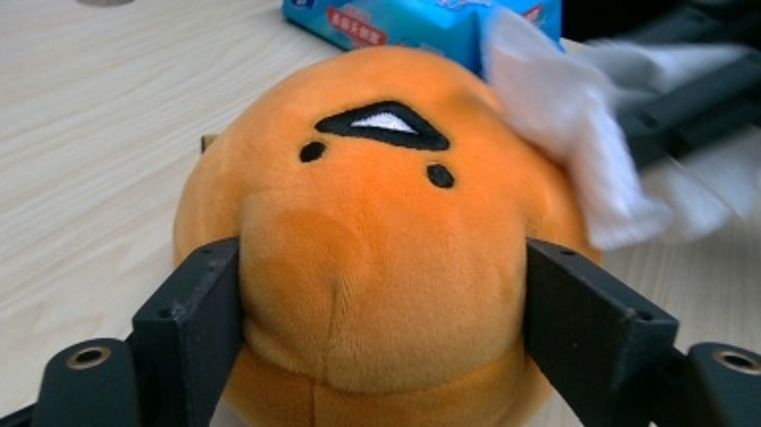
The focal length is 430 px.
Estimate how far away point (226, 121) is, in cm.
25.6
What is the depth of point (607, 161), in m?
0.10
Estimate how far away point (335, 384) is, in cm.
7.9
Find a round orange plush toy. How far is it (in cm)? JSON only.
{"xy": [378, 188], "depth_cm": 8.2}
